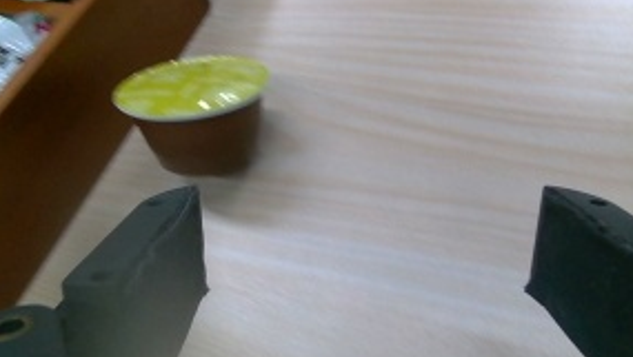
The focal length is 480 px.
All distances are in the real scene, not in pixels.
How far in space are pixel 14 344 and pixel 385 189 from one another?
0.130m

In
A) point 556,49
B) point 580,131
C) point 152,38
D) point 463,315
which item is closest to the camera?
point 463,315

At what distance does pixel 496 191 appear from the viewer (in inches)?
6.42

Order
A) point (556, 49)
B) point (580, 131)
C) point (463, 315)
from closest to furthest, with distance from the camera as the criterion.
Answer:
1. point (463, 315)
2. point (580, 131)
3. point (556, 49)

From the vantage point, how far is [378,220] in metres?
0.167

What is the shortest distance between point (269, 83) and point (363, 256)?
9.2 cm

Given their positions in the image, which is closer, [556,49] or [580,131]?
[580,131]

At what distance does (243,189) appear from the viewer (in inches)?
7.26

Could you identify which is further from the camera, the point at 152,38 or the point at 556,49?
the point at 152,38

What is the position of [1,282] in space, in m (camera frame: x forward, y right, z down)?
(0.167, -0.108, 0.036)

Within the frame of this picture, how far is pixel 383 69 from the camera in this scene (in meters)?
0.202

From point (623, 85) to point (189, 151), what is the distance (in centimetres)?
15.8

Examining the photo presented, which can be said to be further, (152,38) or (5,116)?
(152,38)

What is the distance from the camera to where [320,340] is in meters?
0.149

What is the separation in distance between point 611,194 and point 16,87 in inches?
7.76

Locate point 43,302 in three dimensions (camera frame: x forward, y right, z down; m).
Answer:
(0.175, -0.099, 0.045)

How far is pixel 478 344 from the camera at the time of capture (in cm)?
13.9

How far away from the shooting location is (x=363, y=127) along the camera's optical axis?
0.189 metres

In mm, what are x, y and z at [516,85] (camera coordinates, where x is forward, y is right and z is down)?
(184, 77, -36)

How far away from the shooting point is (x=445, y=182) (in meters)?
0.169

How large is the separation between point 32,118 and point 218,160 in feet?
0.209

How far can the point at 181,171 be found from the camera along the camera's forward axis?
0.596 feet

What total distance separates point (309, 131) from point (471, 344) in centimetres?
9.8
